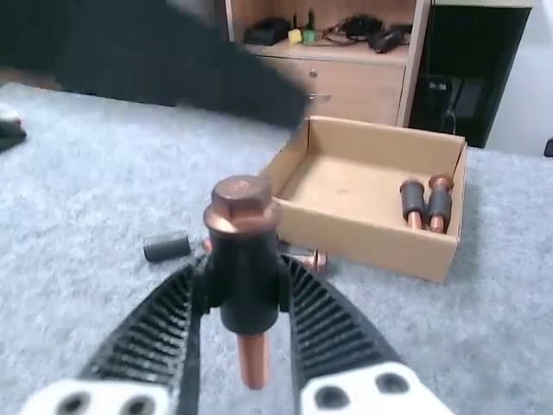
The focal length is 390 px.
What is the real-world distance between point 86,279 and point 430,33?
4.768ft

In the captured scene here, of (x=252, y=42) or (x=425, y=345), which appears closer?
(x=425, y=345)

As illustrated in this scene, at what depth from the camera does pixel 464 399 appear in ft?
0.68

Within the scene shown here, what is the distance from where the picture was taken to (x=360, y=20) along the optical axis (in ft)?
4.17

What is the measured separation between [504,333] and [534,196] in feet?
0.54

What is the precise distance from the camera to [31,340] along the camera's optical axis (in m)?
0.25

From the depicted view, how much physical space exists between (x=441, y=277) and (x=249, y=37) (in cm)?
113.1

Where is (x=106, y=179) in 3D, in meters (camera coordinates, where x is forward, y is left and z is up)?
(0.391, 0.164, 0.022)

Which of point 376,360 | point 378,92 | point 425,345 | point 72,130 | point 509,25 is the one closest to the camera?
point 376,360

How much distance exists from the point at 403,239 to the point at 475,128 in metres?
1.46

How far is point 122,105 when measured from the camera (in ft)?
1.78

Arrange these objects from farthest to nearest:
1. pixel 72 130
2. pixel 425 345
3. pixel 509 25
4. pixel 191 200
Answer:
pixel 509 25
pixel 72 130
pixel 191 200
pixel 425 345

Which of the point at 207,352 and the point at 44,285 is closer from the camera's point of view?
the point at 207,352

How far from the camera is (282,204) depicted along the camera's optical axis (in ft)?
0.95

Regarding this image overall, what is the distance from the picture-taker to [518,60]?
134.2 centimetres

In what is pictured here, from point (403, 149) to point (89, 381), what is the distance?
0.36 meters

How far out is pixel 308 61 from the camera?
1.15m

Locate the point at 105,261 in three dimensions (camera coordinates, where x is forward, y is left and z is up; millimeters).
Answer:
(298, 126, -46)

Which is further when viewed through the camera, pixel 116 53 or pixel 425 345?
pixel 425 345

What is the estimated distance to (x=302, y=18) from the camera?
1357mm

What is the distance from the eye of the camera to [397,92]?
3.614 feet

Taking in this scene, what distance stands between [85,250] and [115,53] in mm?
248

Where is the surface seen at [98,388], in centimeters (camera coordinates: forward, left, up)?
(7.5, 3.3, -3.6)
